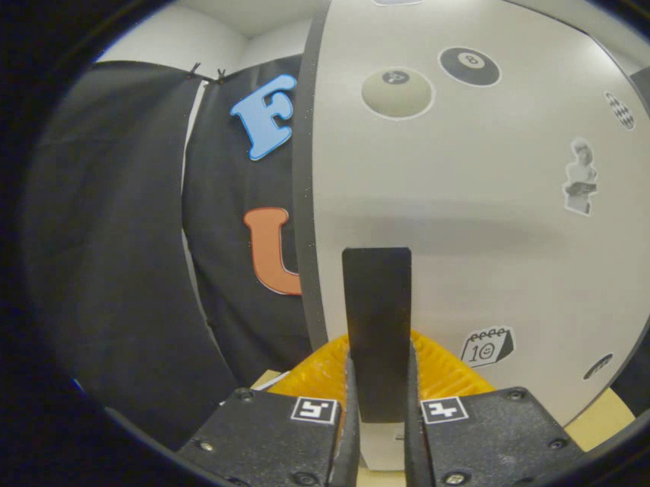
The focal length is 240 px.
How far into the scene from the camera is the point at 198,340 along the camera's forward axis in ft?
3.146

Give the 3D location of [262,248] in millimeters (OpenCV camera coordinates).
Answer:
(-233, 21, 889)

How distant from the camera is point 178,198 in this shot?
0.911m

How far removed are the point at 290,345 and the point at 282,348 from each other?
0.047 m

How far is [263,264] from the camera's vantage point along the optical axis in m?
0.898

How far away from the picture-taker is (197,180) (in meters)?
0.923

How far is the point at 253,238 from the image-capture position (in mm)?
896

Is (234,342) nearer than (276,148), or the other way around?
(276,148)

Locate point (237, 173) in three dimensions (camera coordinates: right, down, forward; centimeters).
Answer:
(-35.1, -30.2, 87.2)

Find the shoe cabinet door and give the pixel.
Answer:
(492, 227)

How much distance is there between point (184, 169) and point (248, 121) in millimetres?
399

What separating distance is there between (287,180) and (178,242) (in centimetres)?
58.3

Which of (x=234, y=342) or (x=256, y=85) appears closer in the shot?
(x=256, y=85)

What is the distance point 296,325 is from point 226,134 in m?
0.914

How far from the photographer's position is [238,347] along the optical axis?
39.13 inches

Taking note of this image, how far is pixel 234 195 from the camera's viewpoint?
2.927 feet

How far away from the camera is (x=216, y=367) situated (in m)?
1.002
